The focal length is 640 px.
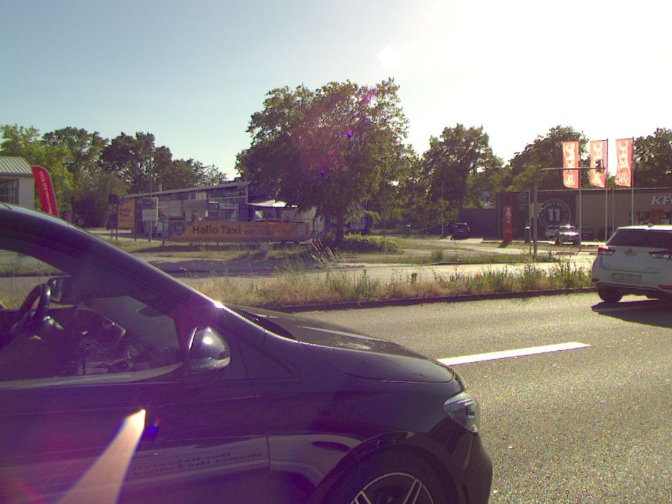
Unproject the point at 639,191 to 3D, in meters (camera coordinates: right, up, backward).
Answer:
(34.25, 6.72, -74.92)

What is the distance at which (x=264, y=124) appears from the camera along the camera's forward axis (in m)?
33.6

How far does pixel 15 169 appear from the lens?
50815 mm

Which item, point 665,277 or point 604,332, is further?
point 665,277

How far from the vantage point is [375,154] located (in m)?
32.0

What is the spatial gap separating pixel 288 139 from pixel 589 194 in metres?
53.4

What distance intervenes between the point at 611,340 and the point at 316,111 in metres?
24.9

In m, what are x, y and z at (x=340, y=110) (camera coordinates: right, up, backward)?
(0.17, 7.03, -32.61)

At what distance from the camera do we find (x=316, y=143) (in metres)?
29.8

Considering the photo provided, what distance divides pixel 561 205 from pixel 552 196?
55.0 inches

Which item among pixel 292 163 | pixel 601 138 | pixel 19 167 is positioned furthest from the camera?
pixel 601 138

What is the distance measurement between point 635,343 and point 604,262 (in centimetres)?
428

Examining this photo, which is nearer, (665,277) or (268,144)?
(665,277)

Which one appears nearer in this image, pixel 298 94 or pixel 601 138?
pixel 298 94

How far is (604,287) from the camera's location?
12.5m

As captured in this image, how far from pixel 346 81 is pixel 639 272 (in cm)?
2079

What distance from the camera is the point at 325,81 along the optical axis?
3101 cm

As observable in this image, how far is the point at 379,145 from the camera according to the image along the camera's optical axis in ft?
102

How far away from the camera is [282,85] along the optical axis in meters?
29.6

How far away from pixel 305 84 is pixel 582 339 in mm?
26104

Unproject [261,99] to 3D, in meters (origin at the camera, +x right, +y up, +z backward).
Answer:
(-3.83, 7.53, -32.13)

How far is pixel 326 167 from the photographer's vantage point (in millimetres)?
33041

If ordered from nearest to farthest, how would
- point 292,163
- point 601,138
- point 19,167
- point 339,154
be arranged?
point 292,163 → point 339,154 → point 19,167 → point 601,138
